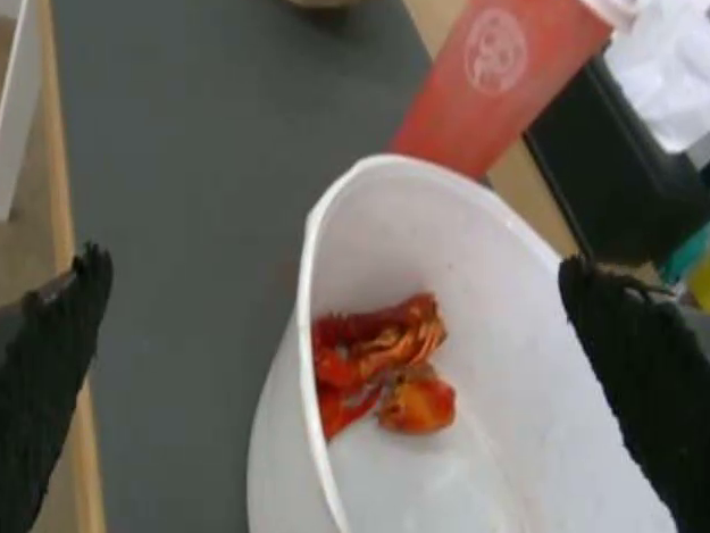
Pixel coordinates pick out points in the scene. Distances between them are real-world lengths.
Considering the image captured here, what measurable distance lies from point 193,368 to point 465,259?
16.3 cm

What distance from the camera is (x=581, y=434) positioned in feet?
1.05

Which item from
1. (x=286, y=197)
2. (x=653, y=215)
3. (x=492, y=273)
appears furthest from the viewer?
(x=653, y=215)

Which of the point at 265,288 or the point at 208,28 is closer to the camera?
the point at 265,288

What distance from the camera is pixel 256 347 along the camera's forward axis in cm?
31.2

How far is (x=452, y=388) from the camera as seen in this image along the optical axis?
34.7 cm

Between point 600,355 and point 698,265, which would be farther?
point 698,265

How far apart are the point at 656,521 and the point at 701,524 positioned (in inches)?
8.81

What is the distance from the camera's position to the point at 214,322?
30.4cm

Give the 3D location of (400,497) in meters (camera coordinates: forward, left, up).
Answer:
(0.316, -0.025, -0.098)

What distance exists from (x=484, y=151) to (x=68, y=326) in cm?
31.6

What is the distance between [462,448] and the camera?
347 mm

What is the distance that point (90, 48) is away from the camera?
352mm

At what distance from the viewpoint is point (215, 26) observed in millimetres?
439

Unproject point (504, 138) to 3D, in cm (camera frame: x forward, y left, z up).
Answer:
(37.3, -9.7, 6.3)

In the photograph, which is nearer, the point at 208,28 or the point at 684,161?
the point at 208,28

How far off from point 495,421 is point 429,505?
0.06 meters

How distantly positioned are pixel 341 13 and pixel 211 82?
0.20 m

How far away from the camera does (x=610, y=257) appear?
624 mm

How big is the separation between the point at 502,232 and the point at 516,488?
114 mm

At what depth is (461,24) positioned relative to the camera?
14.12 inches

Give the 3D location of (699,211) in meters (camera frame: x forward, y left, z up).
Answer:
(0.624, -0.363, 0.044)

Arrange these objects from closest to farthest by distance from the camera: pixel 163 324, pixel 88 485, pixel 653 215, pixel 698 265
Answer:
pixel 88 485
pixel 163 324
pixel 653 215
pixel 698 265
